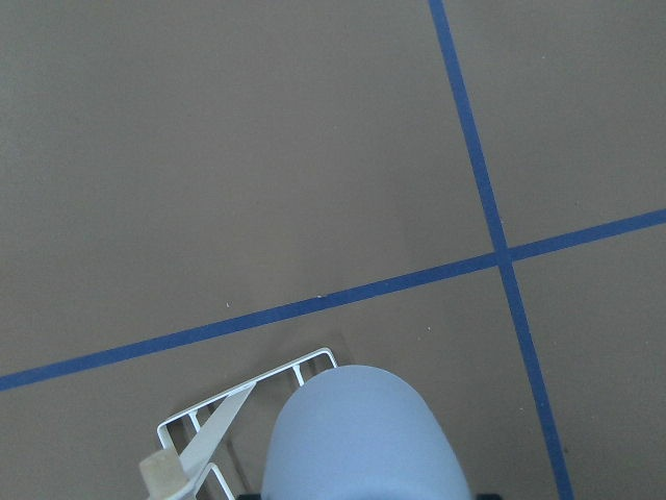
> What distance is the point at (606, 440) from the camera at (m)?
0.348 metres.
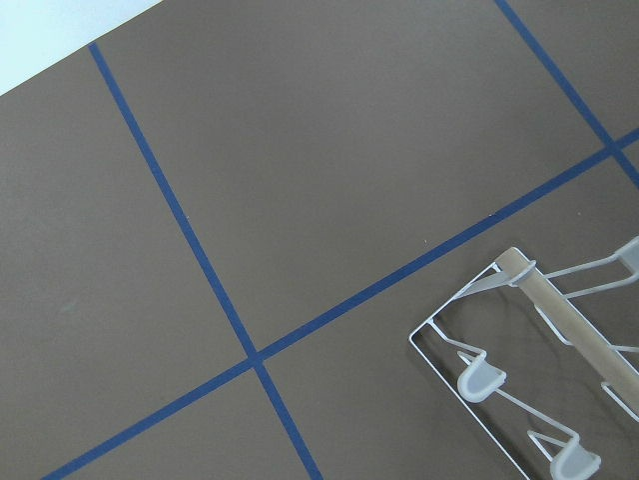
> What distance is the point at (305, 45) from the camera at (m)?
0.502 metres.
